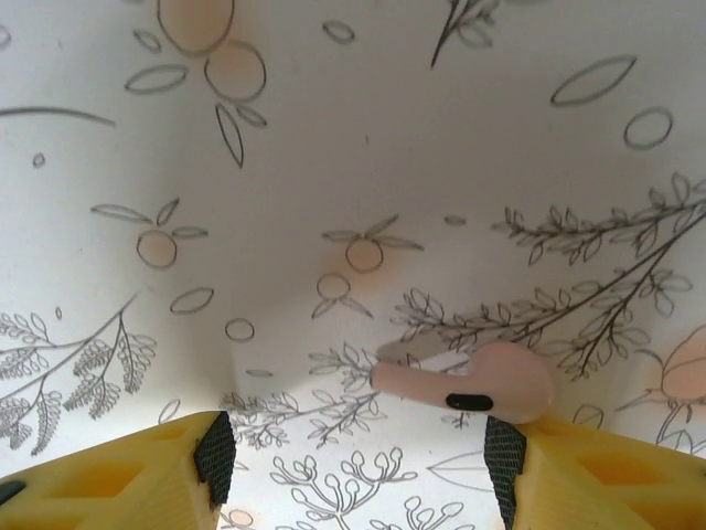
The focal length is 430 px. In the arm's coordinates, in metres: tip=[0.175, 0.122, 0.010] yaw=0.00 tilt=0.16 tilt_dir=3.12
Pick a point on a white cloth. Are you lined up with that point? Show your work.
White cloth: pixel (331, 133)
Going straight down, the gripper lands at: (363, 420)
Gap right in the picture ≈ -0.004 m
Gap up in the picture ≈ 0.062 m
Picture right, in the arm's axes = (cos(yaw), sin(yaw)) = (cos(0.00), sin(0.00)) = (1.000, 0.000)
Picture up, in the arm's axes = (-sin(yaw), cos(yaw)) = (0.000, 1.000)
Move = gap right × picture right + gap up × picture up = -0.004 × (1.000, 0.000) + 0.062 × (0.000, 1.000) = (-0.004, 0.062) m
Target = tip + move = (0.175, 0.122) + (-0.004, 0.062) = (0.171, 0.184) m
Distance to move = √((-0.004)² + 0.062²) = 0.062 m
Lined up (within 0.02 m)? 0.062 ≥ 0.02, so no
